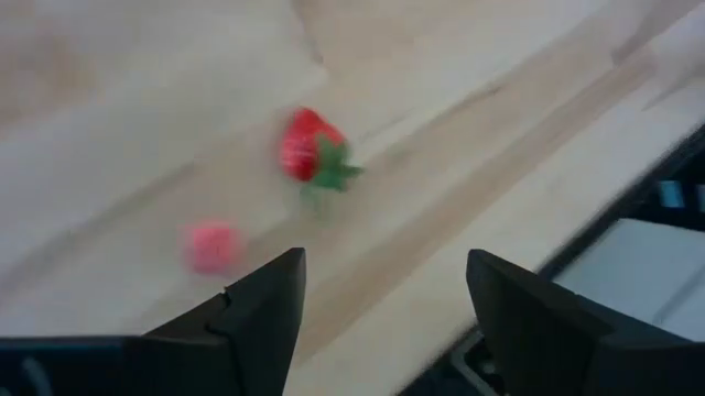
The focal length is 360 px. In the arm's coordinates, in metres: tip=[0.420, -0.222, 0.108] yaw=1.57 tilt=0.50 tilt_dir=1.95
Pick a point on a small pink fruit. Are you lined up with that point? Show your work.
Small pink fruit: pixel (212, 246)
Going straight down, the gripper lands at: (293, 208)
Error right in the image ≈ -0.043 m
Error up in the image ≈ -0.017 m
Image right, in the arm's axes = (cos(yaw), sin(yaw)) = (cos(1.57), sin(1.57)) = (0.001, 1.000)
Image up, in the arm's axes = (-sin(yaw), cos(yaw)) = (-1.000, 0.001)
Move = error right * image right + error up * image up = -0.043 * (0.001, 1.000) + (-0.017) * (-1.000, 0.001) = (0.017, -0.043) m
New position = tip + move = (0.420, -0.222) + (0.017, -0.043) = (0.437, -0.265) m
Length of the move = sqrt(0.017^2 + (-0.043)^2) = 0.046 m
Lined up (within 0.02 m)? 0.046 >= 0.02, so no
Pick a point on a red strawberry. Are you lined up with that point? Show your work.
Red strawberry: pixel (312, 149)
Going straight down, the gripper lands at: (293, 208)
Error right in the image ≈ 0.011 m
Error up in the image ≈ 0.032 m
Image right, in the arm's axes = (cos(yaw), sin(yaw)) = (cos(1.57), sin(1.57)) = (0.001, 1.000)
Image up, in the arm's axes = (-sin(yaw), cos(yaw)) = (-1.000, 0.001)
Move = error right * image right + error up * image up = 0.011 * (0.001, 1.000) + 0.032 * (-1.000, 0.001) = (-0.032, 0.011) m
New position = tip + move = (0.420, -0.222) + (-0.032, 0.011) = (0.388, -0.211) m
Length of the move = sqrt((-0.032)^2 + 0.011^2) = 0.034 m
Lined up (within 0.02 m)? 0.034 >= 0.02, so no
